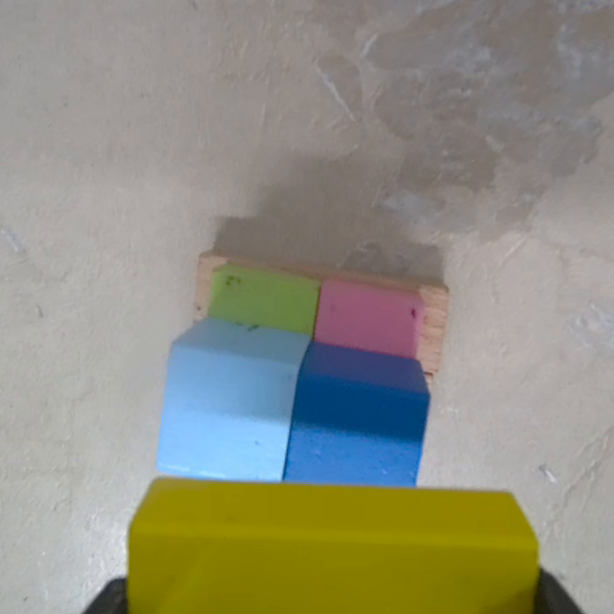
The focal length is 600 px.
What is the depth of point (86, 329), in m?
0.20
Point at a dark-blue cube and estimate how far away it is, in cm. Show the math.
Position in the image: (363, 396)
Endpoints: (293, 410), (424, 430)
Size in the image = √((424 - 293)² + (430 - 410)²) = 133 px
Physical size ≈ 2.9 cm
Distance = focal length × physical size / size in the image = 600 × 2.9 / 133 = 13.1 cm
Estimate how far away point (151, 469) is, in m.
0.20
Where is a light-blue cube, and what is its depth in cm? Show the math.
Position in the image: (234, 367)
Endpoints: (165, 392), (292, 412)
Size in the image = √((292 - 165)² + (412 - 392)²) = 129 px
Physical size ≈ 2.9 cm
Distance = focal length × physical size / size in the image = 600 × 2.9 / 129 = 13.5 cm
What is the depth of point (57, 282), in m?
0.20
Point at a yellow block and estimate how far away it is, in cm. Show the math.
Position in the image: (310, 602)
Endpoints: (127, 595), (531, 611)
Size in the image = √((531 - 127)² + (611 - 595)²) = 404 px
Physical size ≈ 6.0 cm
Distance = focal length × physical size / size in the image = 600 × 6.0 / 404 = 8.9 cm
